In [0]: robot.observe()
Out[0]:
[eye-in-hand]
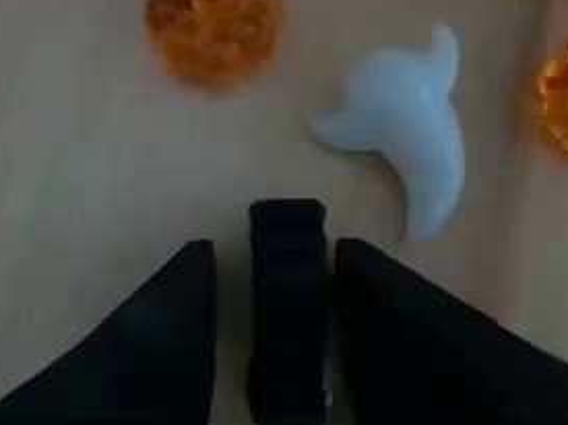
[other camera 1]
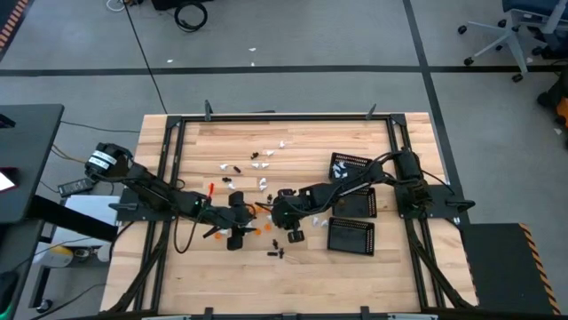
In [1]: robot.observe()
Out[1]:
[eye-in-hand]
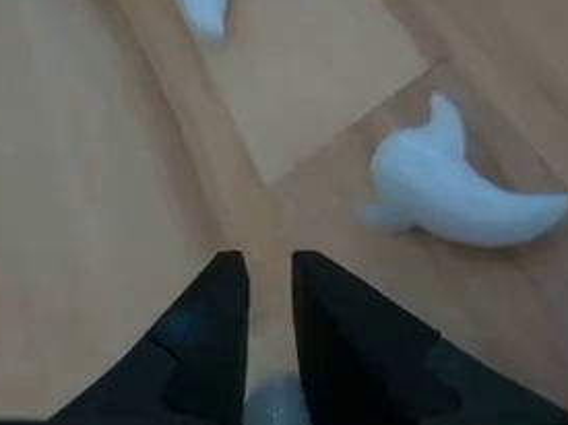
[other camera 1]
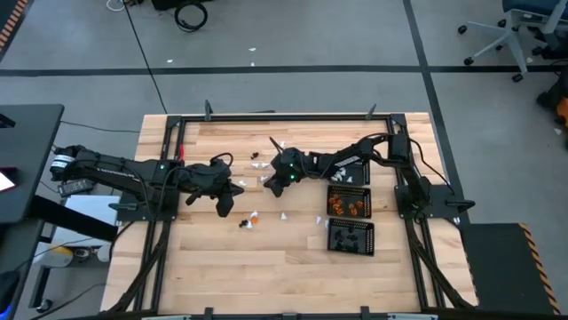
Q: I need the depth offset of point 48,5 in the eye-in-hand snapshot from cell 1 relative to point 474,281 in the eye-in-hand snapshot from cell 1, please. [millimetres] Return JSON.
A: {"estimate_mm": 90}
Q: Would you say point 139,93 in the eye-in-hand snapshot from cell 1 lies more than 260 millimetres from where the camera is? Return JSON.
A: {"estimate": false}
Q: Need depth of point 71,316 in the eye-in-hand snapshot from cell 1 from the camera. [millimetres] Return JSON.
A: {"estimate_mm": 158}
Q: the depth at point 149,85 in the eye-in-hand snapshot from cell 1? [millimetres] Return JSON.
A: {"estimate_mm": 166}
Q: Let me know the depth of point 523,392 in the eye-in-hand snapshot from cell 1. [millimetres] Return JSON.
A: {"estimate_mm": 66}
